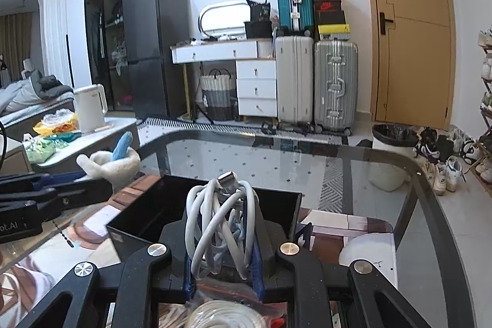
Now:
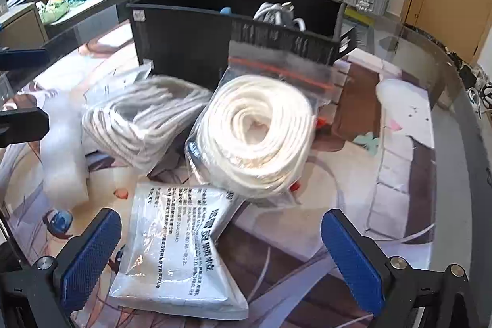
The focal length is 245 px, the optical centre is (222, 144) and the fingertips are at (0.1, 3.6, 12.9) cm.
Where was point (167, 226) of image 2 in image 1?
out of view
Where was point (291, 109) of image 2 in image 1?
out of view
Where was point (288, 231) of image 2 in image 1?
out of view
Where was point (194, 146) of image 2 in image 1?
out of view
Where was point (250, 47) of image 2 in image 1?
[213, 280]
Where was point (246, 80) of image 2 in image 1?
[212, 308]
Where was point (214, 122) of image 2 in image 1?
out of view
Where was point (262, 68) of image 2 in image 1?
[224, 292]
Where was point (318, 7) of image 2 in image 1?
[279, 203]
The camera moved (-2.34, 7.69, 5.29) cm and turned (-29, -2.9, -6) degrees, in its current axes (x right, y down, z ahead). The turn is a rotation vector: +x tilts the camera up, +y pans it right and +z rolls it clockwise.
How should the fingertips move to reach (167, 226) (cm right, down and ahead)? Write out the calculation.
In image 1: out of view, so can't triangulate
Depth by eye ≈ 12.7 cm
Right of the camera ≈ -3.0 cm
Down from the camera ≈ 4.5 cm
Offset = (right, down, depth) - fingertips = (-3.0, 4.5, 12.7) - (0.1, 3.6, 12.9) = (-3.1, 0.9, -0.2) cm
Between the fingers? maybe
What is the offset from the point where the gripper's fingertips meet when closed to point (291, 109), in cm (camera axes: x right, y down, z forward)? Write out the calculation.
In image 1: out of view, so can't triangulate
Depth by eye ≈ 13.7 cm
Right of the camera = (x - centre x) · depth / focal length = (291 - 222) · 13.7 / 245 = 3.9 cm
Down from the camera = (y - centre y) · depth / focal length = (109 - 144) · 13.7 / 245 = -2.0 cm
Offset = (right, down, depth) - fingertips = (3.9, -2.0, 13.7) - (0.1, 3.6, 12.9) = (3.8, -5.6, 0.8) cm
Between the fingers? no
